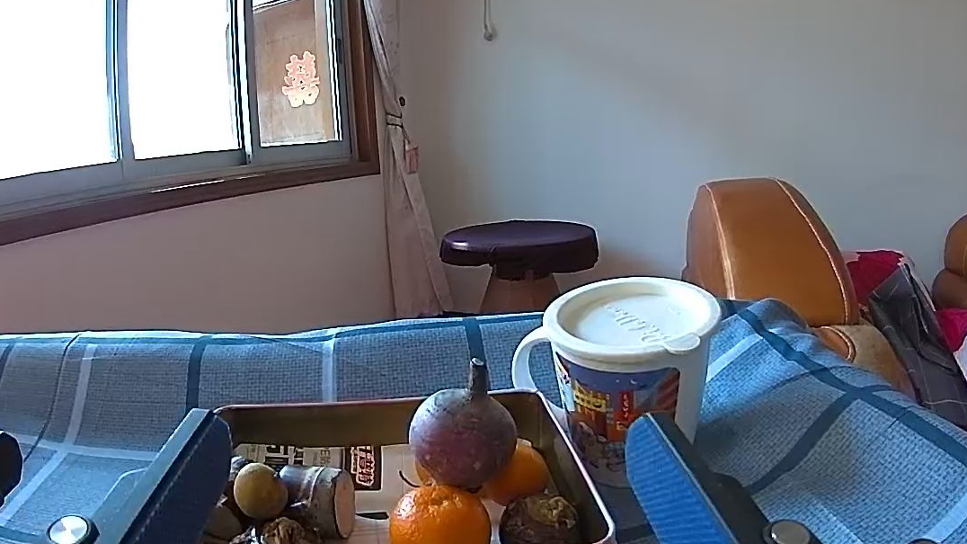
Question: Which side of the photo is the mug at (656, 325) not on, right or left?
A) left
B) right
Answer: A)

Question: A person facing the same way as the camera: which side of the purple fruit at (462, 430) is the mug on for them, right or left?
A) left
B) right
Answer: B)

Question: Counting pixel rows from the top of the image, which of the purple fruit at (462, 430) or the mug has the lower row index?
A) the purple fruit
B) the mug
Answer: B)

